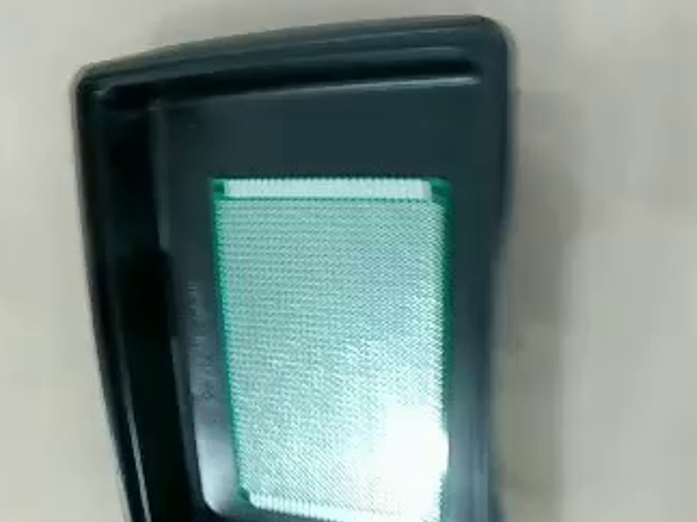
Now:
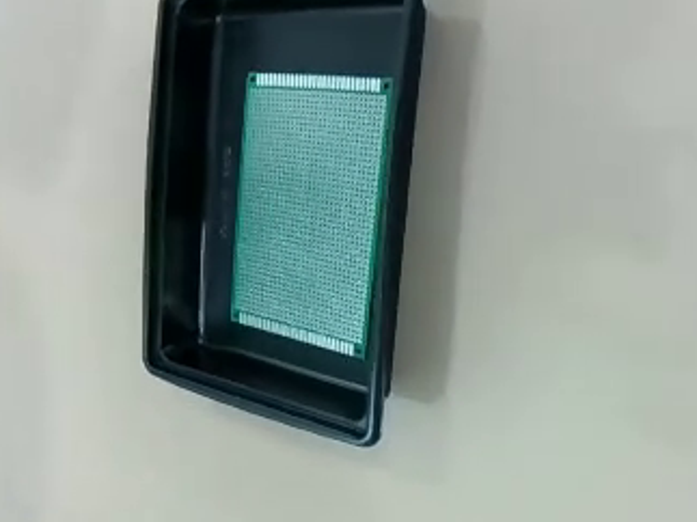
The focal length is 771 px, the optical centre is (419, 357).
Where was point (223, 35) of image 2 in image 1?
[166, 133]
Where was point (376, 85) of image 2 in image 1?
[420, 189]
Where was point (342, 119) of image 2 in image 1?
[367, 238]
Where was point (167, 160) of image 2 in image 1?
[122, 318]
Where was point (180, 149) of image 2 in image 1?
[135, 298]
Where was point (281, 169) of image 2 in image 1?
[283, 303]
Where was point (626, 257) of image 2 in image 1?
out of view
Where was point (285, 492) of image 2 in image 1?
out of view
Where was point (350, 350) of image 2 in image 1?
out of view
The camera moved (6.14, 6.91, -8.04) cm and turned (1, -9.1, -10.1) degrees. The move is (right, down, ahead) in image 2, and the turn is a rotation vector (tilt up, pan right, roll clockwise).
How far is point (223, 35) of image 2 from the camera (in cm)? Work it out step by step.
Same point in image 1: (166, 133)
Lens distortion: too large to triangulate
Depth ≈ 34.1 cm
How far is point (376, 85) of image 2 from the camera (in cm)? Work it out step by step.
Same point in image 1: (420, 189)
Lens distortion: too large to triangulate
Depth ≈ 30.5 cm
